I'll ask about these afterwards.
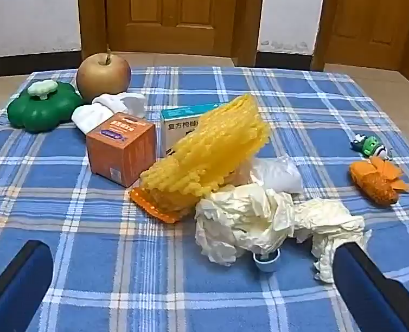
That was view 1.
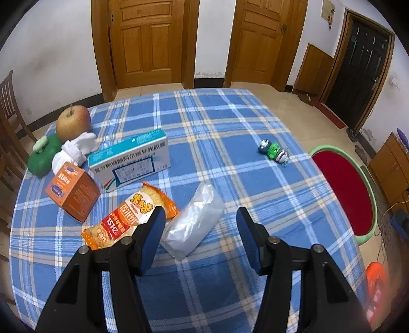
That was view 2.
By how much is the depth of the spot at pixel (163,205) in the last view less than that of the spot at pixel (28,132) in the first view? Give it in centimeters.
21.0
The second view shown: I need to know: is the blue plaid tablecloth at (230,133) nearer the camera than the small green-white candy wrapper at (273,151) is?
nope
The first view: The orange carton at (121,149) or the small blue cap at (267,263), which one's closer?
small blue cap
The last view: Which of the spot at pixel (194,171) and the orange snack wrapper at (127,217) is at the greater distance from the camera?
spot at pixel (194,171)
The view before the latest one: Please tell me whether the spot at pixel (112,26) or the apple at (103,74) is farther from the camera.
spot at pixel (112,26)
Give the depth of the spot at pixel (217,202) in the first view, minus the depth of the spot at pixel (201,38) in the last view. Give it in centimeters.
-89.9
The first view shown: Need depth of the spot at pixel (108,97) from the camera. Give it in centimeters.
34.7
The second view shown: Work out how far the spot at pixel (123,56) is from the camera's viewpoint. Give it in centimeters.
122.8
